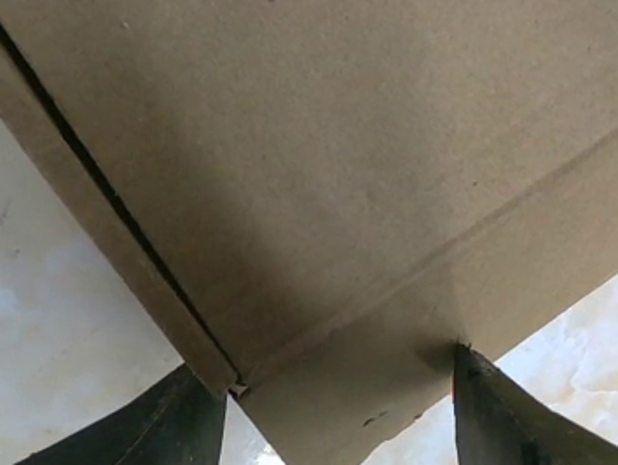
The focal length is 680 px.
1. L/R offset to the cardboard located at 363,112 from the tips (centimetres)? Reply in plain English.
Close to 0.4 centimetres to the right.
